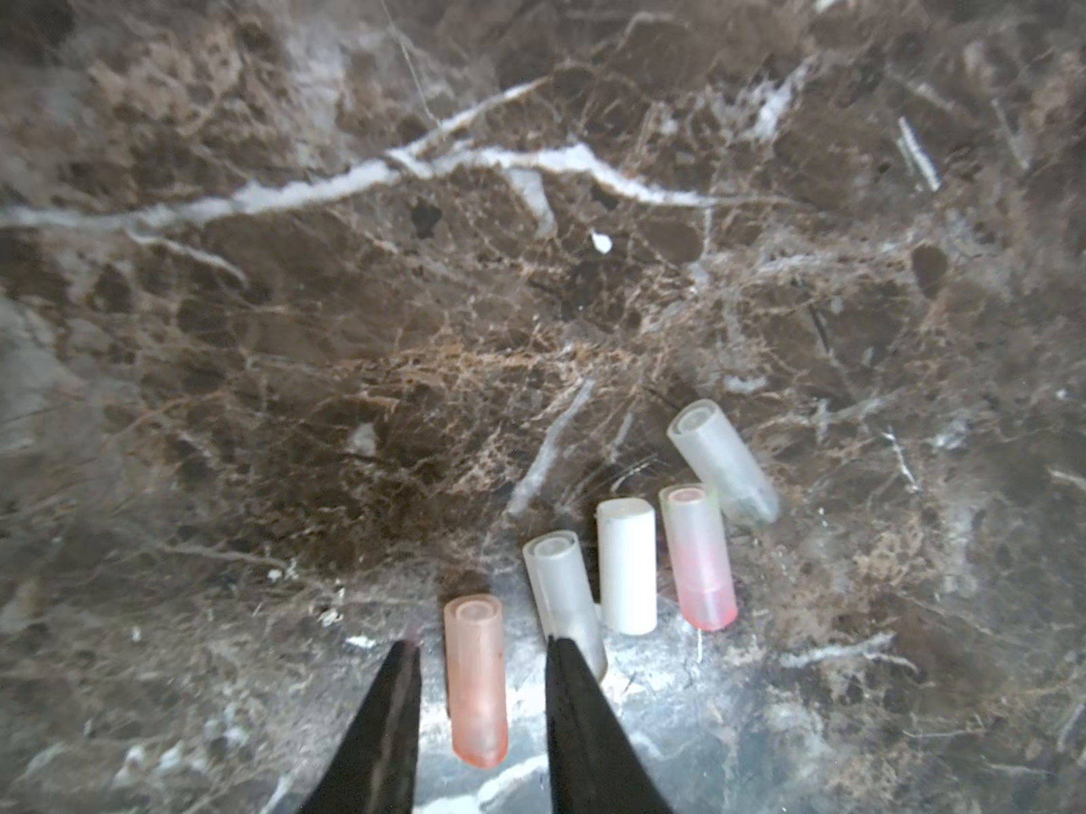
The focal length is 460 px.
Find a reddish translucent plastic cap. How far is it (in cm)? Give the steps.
Pixel: (476, 677)
Edge pixels: (446, 683), (505, 680)
Apparent size = sqrt((505 - 446)**2 + (683 - 680)**2) = 59 px
True size ~ 1.5 cm
Depth = focal length * true size / apparent size = 460 * 1.5 / 59 = 11.7 cm
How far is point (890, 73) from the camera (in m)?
0.146
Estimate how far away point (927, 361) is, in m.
0.157
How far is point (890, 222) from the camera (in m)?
0.150
